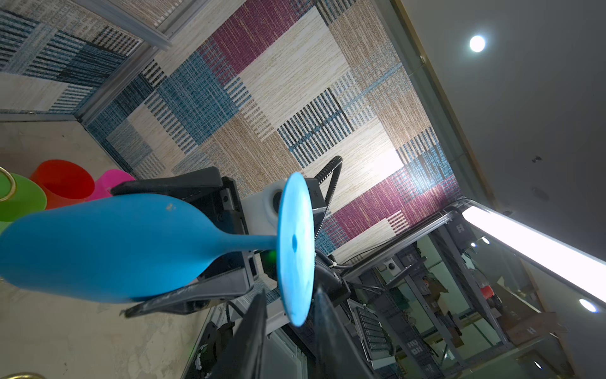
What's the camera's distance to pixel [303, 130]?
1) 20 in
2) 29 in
2
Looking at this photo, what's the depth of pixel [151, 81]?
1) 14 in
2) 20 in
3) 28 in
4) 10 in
3
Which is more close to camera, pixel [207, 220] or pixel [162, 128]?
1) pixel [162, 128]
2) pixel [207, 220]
2
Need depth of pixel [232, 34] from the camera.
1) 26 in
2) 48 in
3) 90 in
1
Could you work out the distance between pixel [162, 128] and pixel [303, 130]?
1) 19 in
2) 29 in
1
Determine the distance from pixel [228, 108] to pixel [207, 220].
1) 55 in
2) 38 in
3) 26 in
3
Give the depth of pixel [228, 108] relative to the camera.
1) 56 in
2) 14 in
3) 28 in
3
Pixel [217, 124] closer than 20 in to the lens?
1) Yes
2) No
2
